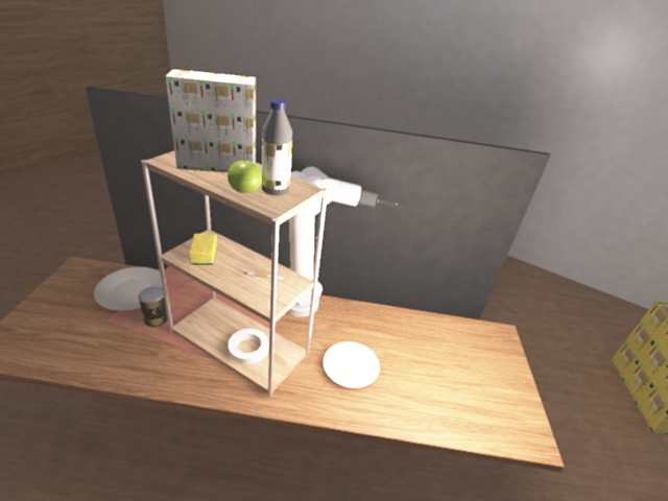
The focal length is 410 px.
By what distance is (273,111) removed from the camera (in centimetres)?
80.3

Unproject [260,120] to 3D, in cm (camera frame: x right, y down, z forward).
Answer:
(-26.0, -46.0, 146.3)

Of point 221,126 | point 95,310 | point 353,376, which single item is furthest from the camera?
point 95,310

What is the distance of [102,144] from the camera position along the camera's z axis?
1584mm

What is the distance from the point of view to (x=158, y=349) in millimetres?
1217

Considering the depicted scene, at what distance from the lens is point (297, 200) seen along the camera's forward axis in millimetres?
880

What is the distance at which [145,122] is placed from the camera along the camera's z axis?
151.4cm

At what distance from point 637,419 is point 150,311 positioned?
2.407 m

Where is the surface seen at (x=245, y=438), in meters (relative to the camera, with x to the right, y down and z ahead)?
(-0.390, 0.833, 1.829)

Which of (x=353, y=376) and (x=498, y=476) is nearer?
(x=353, y=376)

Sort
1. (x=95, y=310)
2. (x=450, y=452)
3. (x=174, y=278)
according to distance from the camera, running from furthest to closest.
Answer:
(x=174, y=278) → (x=95, y=310) → (x=450, y=452)

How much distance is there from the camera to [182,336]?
1254mm

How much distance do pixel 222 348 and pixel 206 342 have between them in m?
0.055

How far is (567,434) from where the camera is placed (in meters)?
2.023

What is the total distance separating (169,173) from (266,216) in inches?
10.88

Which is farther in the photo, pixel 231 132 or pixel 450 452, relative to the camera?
pixel 450 452

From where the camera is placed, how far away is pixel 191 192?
5.449 ft

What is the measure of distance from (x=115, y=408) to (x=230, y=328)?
1.009 meters

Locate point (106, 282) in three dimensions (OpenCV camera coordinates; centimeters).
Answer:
(-76.7, 10.8, 139.8)

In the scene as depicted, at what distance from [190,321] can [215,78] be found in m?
0.757

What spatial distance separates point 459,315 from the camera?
1.872 meters

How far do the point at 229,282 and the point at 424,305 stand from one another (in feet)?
3.488

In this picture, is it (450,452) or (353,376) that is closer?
(450,452)
